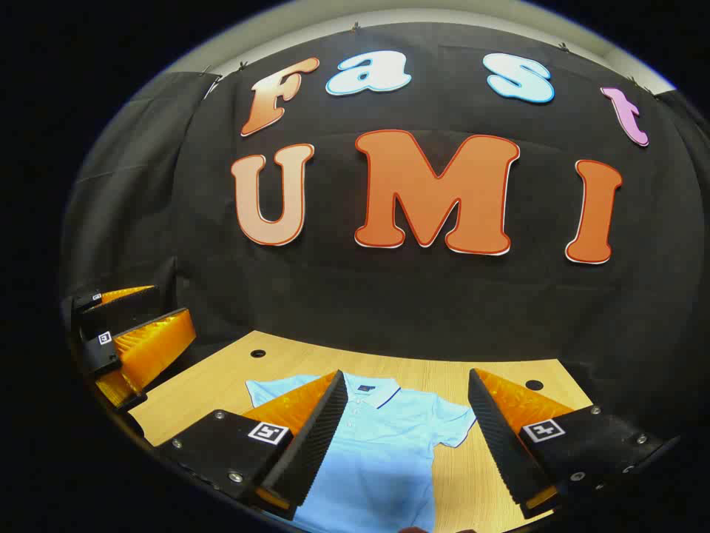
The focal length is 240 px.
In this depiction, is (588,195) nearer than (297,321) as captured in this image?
Yes

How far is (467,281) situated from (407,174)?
313 millimetres

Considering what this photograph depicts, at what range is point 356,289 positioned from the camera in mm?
616

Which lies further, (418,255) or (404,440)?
(418,255)

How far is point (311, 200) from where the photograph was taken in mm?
574

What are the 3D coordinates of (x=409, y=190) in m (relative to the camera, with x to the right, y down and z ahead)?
(0.113, -0.190, 0.486)

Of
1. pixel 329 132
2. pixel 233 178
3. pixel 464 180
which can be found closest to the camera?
pixel 464 180

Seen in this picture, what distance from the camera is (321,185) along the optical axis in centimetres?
55.5

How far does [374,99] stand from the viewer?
1.513ft

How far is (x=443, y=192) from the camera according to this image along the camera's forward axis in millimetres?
464

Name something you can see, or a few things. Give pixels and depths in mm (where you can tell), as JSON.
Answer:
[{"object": "table", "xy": [491, 370]}, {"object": "shirt", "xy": [380, 451], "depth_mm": 285}]

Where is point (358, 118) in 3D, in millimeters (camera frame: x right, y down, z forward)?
(-14, -417, 486)

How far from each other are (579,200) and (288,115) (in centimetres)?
82.4

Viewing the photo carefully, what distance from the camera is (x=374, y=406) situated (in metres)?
0.433

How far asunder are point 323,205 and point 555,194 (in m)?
0.559

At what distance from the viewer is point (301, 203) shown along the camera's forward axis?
58.3cm

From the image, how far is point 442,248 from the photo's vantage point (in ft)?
1.647

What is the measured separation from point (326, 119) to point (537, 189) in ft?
1.827
